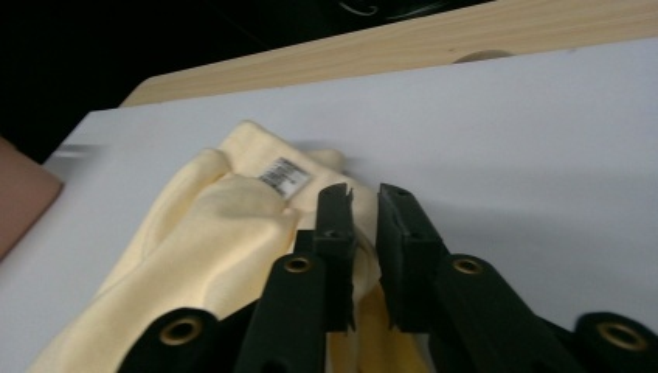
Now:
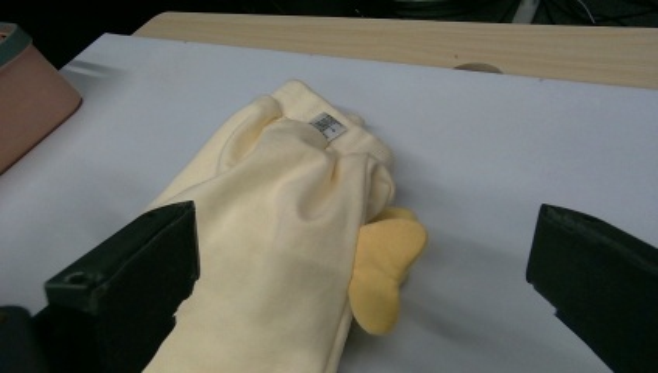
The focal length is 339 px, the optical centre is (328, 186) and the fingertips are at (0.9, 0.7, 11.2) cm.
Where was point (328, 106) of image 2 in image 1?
[285, 147]
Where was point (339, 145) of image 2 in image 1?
[301, 202]
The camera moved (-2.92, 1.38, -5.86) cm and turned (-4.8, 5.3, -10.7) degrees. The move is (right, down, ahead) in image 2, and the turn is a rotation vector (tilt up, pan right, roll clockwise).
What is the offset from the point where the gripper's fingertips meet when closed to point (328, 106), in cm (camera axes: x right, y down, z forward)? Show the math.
In image 1: (285, 147)
Lens distortion: small
With the camera's turn undone = (285, 147) rotated by (4.8, -5.3, 10.7) degrees = (263, 107)
Shift in x = 263 - 328 = -65 px
Pixels from centre = 263 - 328 = -65 px
Depth = (focal length * move right - pixels from centre * move ahead) / shift = (339 * (-2.92) - (-65) * (-5.86)) / (-65) = (-989.88 - 380.9) / (-65) = -1370.78 / (-65) = 21.1 cm
Right of the camera = (x - centre x) * depth / focal length = (328 - 328) * 21.1 / 339 = 0.0 cm
Down from the camera = (y - centre y) * depth / focal length = (106 - 186) * 21.1 / 339 = -5.0 cm
From the fingertips = (right, down, depth) - fingertips = (0.0, -5.0, 21.1) - (0.9, 0.7, 11.2) = (-0.9, -5.7, 9.9) cm
Is that point where the fingertips would close? no
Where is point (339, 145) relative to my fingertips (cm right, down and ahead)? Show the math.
In image 1: (301, 202)
Lens distortion: small
With the camera's turn undone = (301, 202) rotated by (4.8, -5.3, 10.7) degrees = (269, 165)
Shift in x = 269 - 339 = -70 px
Pixels from centre = 269 - 328 = -59 px
Depth = (focal length * move right - pixels from centre * move ahead) / shift = (339 * (-2.92) - (-59) * (-5.86)) / (-70) = (-989.88 - 345.74) / (-70) = -1335.62 / (-70) = 19.1 cm
Right of the camera = (x - centre x) * depth / focal length = (339 - 328) * 19.1 / 339 = 0.6 cm
Down from the camera = (y - centre y) * depth / focal length = (145 - 186) * 19.1 / 339 = -2.3 cm
From the fingertips = (right, down, depth) - fingertips = (0.6, -2.3, 19.1) - (0.9, 0.7, 11.2) = (-0.3, -3.0, 7.9) cm
Is that point where the fingertips would close? no
